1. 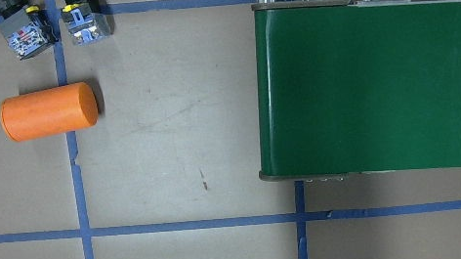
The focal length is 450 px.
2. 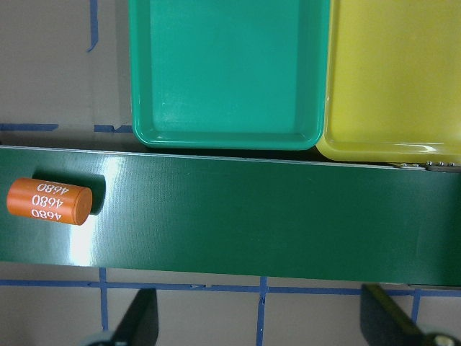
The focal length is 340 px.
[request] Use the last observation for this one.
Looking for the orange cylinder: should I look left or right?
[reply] Left.
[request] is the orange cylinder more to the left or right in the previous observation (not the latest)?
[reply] Left.
